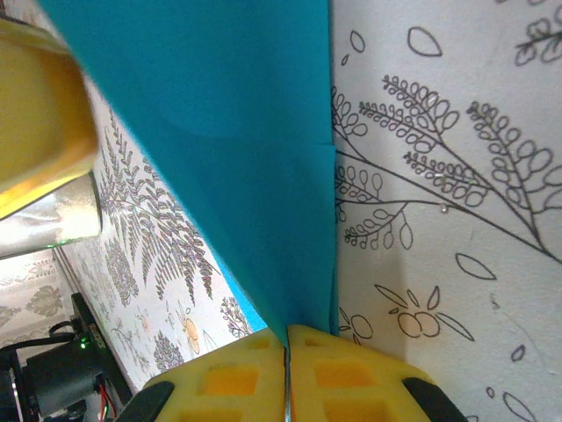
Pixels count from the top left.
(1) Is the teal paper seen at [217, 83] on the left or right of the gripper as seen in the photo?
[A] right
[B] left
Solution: [B] left
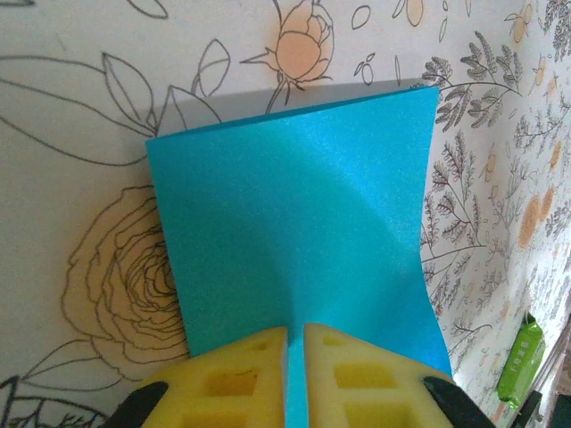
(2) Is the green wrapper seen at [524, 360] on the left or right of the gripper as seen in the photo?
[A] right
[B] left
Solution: [A] right
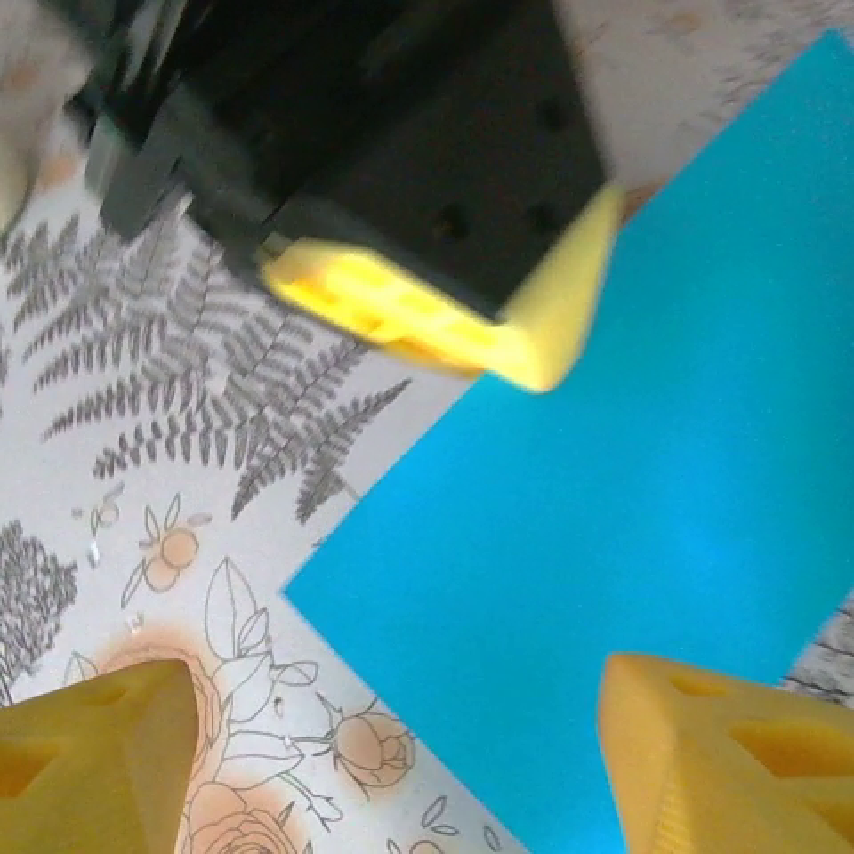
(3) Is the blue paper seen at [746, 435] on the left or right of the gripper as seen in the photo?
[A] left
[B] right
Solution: [B] right
